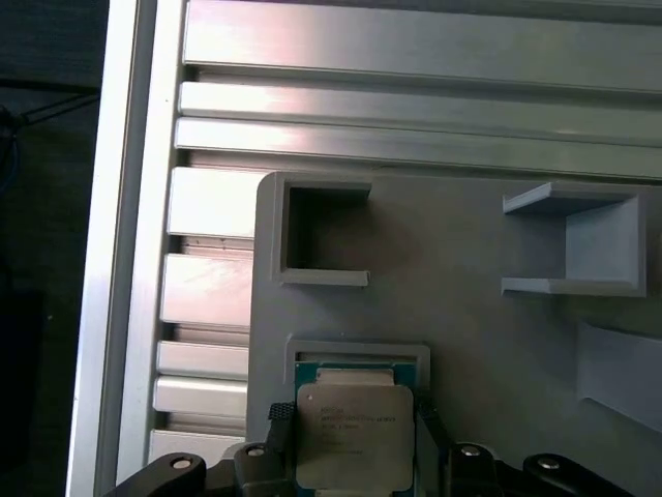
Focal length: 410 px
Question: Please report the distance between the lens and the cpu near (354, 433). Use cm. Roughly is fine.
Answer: 15

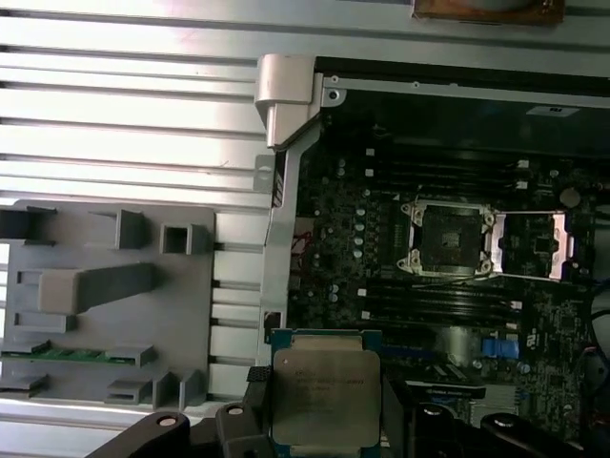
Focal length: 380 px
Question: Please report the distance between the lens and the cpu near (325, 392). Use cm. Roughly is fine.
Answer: 15

